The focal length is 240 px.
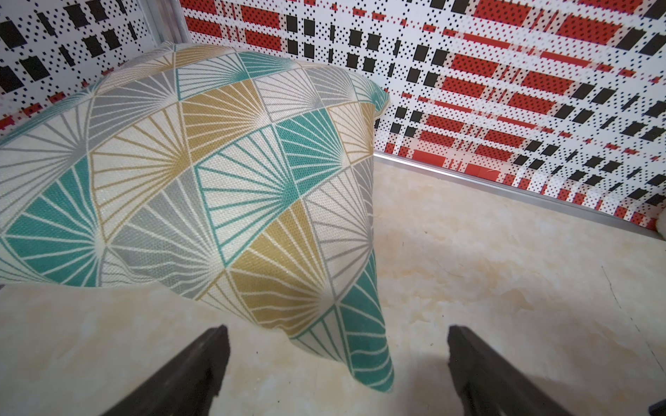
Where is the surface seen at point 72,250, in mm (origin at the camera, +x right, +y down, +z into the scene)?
(-185, 28, 171)

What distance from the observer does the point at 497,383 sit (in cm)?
6.7

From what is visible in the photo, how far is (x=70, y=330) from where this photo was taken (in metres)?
0.249

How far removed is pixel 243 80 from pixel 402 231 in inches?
11.27

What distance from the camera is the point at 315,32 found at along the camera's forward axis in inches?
15.73

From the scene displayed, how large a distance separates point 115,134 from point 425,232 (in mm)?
383

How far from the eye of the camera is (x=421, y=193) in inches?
16.84

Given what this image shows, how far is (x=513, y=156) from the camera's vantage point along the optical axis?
47.2 centimetres

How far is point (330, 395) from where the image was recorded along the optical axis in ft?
0.786

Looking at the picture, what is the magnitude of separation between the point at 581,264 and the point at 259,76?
1.769 ft

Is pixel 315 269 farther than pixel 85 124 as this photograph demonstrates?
No

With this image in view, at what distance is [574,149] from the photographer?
1.416ft

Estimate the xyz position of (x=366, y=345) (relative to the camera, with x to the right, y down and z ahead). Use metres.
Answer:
(0.024, 0.092, 0.170)

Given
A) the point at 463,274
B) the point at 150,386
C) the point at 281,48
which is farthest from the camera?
the point at 281,48

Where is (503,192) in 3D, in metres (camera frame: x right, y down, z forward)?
(0.338, -0.029, 0.465)

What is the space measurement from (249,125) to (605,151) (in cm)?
60.2

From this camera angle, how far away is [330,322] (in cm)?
16.7

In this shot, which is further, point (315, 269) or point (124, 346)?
point (124, 346)

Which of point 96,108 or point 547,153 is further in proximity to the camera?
point 547,153

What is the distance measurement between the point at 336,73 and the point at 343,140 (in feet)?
0.403

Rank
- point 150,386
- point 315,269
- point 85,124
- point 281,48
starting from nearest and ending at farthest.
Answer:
point 150,386, point 315,269, point 85,124, point 281,48

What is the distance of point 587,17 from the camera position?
0.994 ft

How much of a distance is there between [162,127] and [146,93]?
56 millimetres
